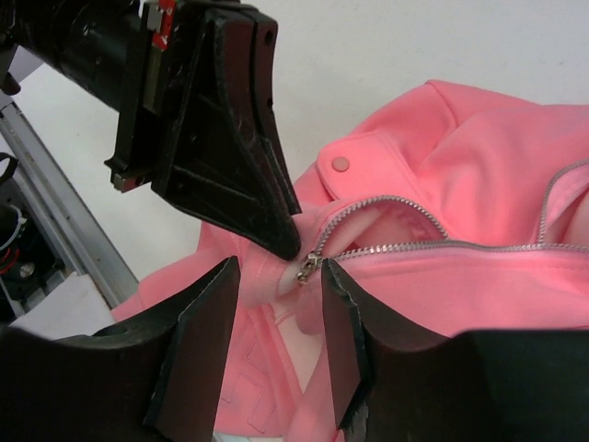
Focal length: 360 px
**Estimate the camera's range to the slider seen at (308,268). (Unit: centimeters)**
19.5

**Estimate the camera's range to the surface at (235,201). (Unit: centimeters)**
19.7

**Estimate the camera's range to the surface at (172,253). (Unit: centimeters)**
40.1

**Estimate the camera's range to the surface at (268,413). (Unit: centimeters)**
30.1

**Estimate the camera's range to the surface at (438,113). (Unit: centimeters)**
34.6

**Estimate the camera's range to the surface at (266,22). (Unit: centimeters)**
17.0

